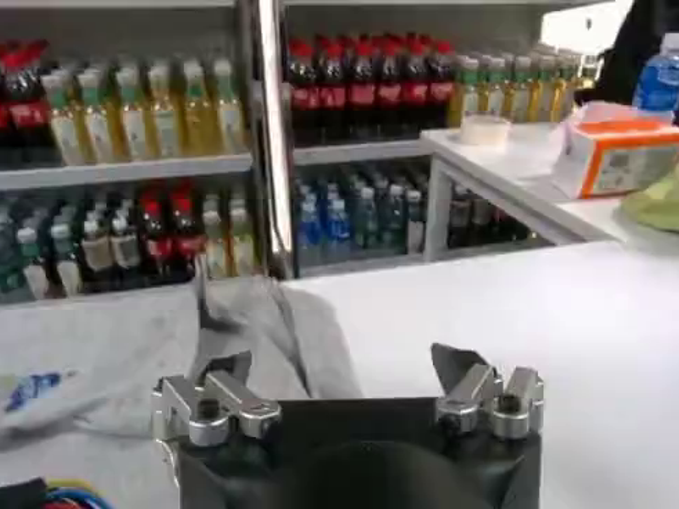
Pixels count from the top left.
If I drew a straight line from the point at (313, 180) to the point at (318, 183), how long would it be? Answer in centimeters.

About 2.1 centimeters apart.

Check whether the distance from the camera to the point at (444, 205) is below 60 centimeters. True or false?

false

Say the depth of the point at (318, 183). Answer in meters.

Depth: 1.359 meters.

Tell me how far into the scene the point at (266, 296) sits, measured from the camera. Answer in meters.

0.417 meters from the camera.

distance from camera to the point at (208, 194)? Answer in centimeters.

Estimated at 125.5 centimeters.

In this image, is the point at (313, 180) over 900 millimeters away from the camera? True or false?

true

